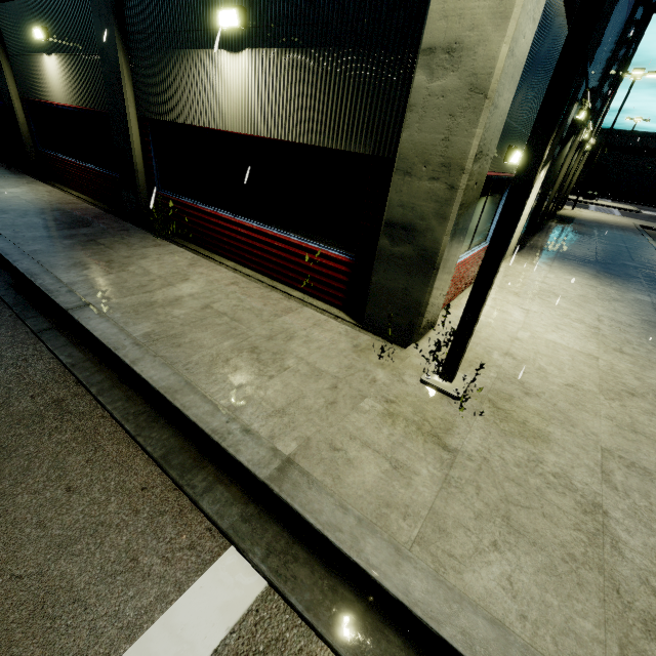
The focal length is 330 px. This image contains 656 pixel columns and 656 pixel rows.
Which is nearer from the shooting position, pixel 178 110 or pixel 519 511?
pixel 519 511

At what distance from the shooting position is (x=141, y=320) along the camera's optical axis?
4719 millimetres

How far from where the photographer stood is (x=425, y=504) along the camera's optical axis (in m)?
2.81

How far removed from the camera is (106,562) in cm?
238

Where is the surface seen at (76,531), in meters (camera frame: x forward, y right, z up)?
(2.53, -1.94, -1.57)

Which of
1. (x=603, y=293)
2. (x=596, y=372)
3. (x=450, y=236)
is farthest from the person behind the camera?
(x=603, y=293)

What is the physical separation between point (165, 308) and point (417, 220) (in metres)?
3.97

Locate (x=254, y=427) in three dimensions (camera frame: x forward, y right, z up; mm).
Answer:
(3293, -736, -1003)

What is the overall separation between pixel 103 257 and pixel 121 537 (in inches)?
225

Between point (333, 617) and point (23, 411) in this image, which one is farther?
point (23, 411)

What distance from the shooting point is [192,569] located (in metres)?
2.41

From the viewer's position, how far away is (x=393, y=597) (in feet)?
7.24

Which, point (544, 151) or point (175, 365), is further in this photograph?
point (175, 365)

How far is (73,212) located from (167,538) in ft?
31.6

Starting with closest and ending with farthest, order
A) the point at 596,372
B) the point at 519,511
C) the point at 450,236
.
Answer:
1. the point at 519,511
2. the point at 450,236
3. the point at 596,372

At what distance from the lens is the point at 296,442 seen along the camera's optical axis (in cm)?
321

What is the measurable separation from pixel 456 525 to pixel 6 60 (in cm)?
1797

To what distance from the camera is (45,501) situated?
2.69m

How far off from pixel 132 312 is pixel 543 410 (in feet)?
19.1

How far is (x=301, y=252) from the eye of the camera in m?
6.17

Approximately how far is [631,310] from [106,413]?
1075 centimetres

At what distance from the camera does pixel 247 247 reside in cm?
703

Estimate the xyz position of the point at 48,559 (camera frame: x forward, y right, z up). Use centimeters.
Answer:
(236, -201, -166)
